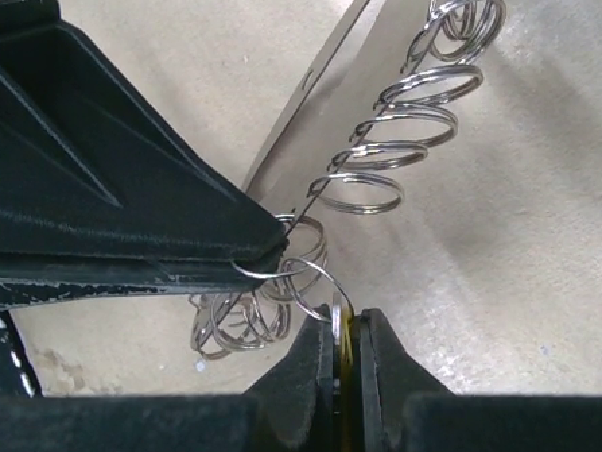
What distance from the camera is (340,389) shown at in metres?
0.09

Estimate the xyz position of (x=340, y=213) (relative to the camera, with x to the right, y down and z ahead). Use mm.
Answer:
(15, -5, 216)

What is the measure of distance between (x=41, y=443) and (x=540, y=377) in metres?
0.18

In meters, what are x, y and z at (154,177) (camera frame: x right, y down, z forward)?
(-0.034, -0.012, 0.142)

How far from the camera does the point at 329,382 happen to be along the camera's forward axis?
0.09m

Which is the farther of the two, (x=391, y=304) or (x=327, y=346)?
(x=391, y=304)

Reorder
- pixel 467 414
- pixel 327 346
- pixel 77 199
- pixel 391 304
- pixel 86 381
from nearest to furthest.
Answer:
1. pixel 467 414
2. pixel 327 346
3. pixel 77 199
4. pixel 391 304
5. pixel 86 381

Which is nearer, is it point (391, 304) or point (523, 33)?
point (523, 33)

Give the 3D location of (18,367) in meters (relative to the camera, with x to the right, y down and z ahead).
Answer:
(-0.139, 0.070, 0.307)

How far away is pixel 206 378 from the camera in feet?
0.82

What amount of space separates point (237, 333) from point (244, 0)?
0.430 feet

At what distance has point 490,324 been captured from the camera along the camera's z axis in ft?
0.63

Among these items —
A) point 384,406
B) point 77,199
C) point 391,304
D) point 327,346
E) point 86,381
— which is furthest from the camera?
point 86,381

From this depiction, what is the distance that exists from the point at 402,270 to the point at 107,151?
107 millimetres

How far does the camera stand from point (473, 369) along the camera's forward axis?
0.20 m

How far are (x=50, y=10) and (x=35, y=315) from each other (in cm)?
19.1

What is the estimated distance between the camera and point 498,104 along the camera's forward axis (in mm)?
184

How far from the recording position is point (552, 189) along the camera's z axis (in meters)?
0.18

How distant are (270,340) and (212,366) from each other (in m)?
0.04

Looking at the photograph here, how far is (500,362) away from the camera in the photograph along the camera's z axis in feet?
0.62

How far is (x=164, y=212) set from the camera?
0.14 meters

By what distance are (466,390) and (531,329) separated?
0.102ft

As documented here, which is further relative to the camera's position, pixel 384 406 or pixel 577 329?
pixel 577 329
